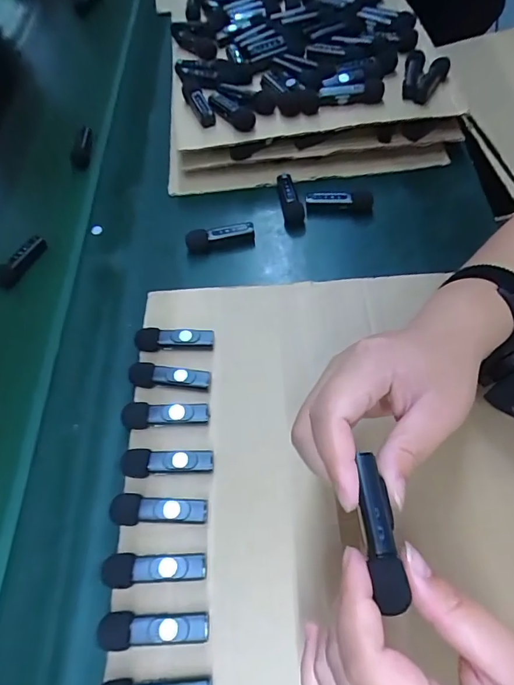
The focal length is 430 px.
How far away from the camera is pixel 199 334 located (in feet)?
1.145

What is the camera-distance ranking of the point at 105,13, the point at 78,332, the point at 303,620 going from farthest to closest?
1. the point at 105,13
2. the point at 78,332
3. the point at 303,620

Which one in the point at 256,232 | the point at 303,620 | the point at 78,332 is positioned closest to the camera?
the point at 303,620

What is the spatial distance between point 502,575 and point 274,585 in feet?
0.479

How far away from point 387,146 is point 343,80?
0.077 metres

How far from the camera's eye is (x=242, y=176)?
1.477ft

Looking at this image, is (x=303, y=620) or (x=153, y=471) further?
(x=153, y=471)

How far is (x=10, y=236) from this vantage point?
105.1cm

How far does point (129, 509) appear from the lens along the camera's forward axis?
0.289 meters

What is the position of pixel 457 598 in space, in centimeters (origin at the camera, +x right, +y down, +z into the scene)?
(8.1, 10.3, 17.4)

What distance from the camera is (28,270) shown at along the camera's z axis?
450 mm

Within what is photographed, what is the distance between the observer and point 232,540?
285mm

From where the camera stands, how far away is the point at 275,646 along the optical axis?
25.8 cm

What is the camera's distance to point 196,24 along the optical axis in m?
0.511

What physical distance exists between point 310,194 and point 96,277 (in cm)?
22.3

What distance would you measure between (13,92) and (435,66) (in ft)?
3.626

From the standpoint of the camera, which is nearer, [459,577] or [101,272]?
[459,577]

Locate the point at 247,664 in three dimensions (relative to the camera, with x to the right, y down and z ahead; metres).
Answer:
(-0.006, 0.188, 0.252)

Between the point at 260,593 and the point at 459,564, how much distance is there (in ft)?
0.432

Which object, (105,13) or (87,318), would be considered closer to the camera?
(87,318)

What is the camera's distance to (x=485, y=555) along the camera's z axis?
28.2 centimetres

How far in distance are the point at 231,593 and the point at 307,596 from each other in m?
0.047

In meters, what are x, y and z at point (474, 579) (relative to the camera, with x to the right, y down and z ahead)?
(0.139, 0.152, 0.276)
